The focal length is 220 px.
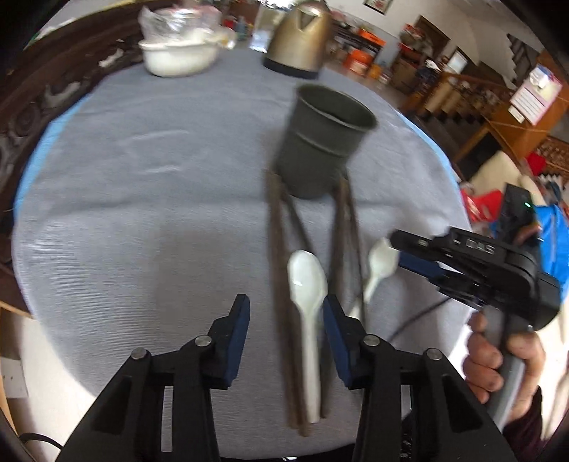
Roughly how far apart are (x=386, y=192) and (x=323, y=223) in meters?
0.136

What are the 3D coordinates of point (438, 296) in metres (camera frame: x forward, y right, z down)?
(0.238, 0.211, 0.072)

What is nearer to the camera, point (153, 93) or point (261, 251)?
point (261, 251)

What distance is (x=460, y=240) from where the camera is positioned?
124 millimetres

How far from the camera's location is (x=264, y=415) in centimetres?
13.4

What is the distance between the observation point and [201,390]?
0.171 ft

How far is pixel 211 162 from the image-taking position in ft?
0.744

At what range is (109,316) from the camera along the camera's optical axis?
13.1cm

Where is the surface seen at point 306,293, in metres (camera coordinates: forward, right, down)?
(0.160, 0.016, 0.037)

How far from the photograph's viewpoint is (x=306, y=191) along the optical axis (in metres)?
0.226

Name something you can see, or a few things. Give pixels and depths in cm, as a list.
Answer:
- holder [322,140]: 17.4 cm

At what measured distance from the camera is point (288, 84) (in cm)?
39.0

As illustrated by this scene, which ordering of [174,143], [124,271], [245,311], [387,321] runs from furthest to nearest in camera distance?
1. [174,143]
2. [387,321]
3. [124,271]
4. [245,311]

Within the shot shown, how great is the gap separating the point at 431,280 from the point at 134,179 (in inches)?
13.43

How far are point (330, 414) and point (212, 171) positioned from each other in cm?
27.0

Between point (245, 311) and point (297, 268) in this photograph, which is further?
point (297, 268)

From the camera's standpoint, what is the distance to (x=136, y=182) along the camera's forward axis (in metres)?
0.189

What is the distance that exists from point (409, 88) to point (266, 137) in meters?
4.826
